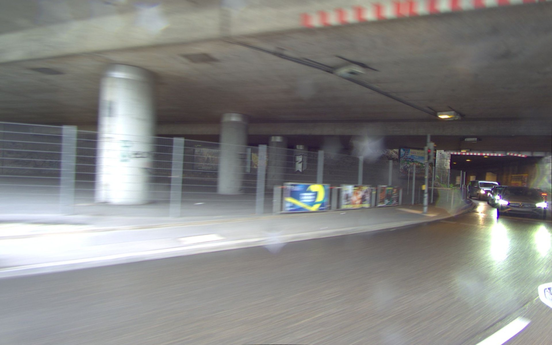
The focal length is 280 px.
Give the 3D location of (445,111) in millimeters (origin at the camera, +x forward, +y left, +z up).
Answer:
(12820, -7599, 2752)

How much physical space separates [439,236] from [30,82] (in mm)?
16615

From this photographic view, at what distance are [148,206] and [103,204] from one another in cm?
126

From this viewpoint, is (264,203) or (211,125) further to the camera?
(211,125)

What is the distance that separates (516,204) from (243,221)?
13299 mm

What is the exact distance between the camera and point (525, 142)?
21.5 meters

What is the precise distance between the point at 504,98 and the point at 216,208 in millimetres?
11324

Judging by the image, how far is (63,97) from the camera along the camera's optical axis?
14899 mm

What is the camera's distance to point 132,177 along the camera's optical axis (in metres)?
9.16

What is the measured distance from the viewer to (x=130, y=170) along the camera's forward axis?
358 inches

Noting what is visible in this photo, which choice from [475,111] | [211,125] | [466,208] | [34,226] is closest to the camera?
[34,226]

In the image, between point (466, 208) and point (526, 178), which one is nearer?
point (466, 208)

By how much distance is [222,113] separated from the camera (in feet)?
52.8

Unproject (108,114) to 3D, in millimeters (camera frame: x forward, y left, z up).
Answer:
(8901, 5333, 1813)

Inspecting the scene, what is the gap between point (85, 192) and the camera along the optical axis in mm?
12077

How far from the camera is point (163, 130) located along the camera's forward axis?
85.4ft

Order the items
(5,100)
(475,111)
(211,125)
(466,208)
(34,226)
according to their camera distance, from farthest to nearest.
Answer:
(211,125) → (5,100) → (466,208) → (475,111) → (34,226)

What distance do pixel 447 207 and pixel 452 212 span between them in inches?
58.0

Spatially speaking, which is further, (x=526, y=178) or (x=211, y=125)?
(x=526, y=178)

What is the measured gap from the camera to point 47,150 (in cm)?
3302

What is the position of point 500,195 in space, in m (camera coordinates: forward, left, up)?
(13.74, -10.79, -1.00)

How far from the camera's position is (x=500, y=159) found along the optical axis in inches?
1534

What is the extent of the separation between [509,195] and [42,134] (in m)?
43.0
